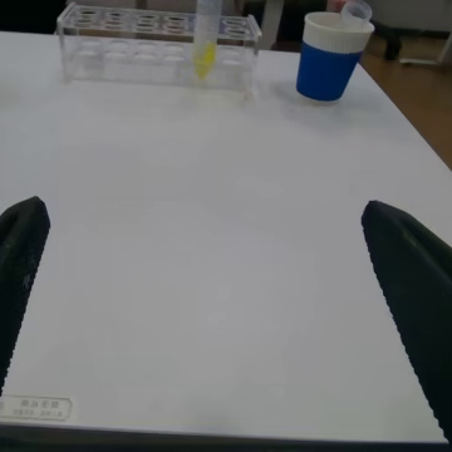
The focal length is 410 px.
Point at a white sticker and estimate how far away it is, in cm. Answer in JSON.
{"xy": [20, 407], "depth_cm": 21.8}
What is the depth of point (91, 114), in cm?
45.6
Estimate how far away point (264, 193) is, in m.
0.37
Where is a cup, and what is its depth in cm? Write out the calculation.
Location: (335, 39)
Edge pixels: (301, 50), (356, 64)
Span in pixels = √((356 − 301)² + (64 − 50)²) = 57 px
Actual span ≈ 6.6 cm
Distance = focal length × actual span ÷ span in pixels = 410 × 6.6 ÷ 57 = 47.5 cm
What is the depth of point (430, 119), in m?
2.13
